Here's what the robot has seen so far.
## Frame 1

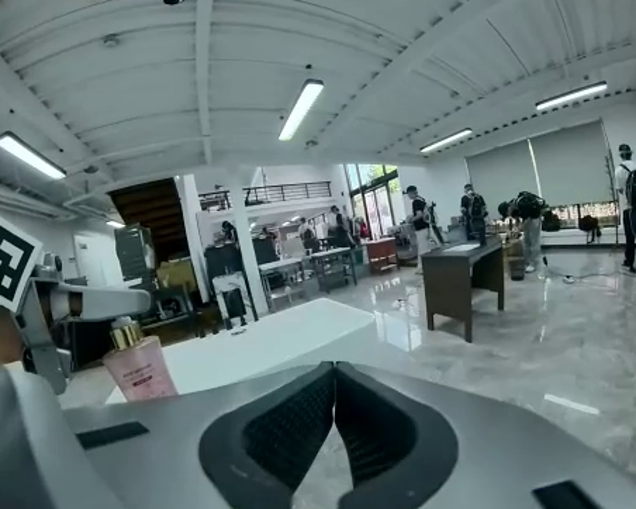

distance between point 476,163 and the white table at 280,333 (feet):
19.4
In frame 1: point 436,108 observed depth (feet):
9.5
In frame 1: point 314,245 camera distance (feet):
17.5
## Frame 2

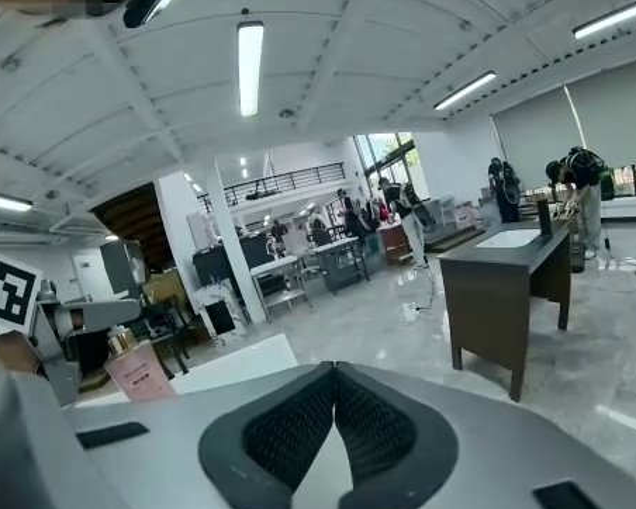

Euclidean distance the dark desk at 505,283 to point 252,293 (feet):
10.2
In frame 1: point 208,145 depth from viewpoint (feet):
9.2
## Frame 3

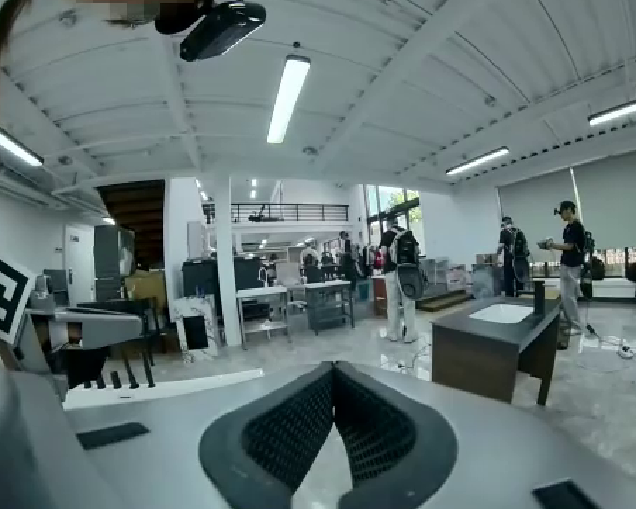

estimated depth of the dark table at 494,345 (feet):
2.1
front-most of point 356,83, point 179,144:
point 356,83
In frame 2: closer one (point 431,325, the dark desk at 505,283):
dark desk at 505,283
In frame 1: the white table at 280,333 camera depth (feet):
4.1
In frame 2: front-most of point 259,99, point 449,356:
point 449,356
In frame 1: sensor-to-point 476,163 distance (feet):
14.2
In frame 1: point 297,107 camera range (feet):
7.0
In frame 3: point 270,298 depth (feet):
10.7
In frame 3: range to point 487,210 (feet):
12.9
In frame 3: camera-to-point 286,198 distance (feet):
17.3
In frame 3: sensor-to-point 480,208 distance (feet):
13.4
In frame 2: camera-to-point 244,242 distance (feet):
10.8
